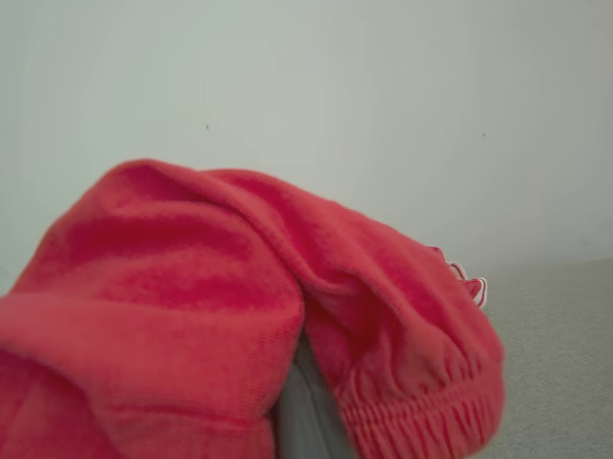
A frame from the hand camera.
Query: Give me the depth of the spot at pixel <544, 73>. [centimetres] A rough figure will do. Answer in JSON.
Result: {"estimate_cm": 75}
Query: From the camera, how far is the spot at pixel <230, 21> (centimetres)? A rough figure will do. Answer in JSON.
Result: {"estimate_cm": 58}
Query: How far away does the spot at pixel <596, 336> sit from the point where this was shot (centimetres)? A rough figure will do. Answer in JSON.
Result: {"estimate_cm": 38}
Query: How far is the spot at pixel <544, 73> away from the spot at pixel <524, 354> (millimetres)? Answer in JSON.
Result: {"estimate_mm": 637}
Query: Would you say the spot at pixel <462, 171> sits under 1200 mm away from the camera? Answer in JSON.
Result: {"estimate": true}
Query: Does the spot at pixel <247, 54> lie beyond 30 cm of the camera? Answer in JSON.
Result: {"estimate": true}
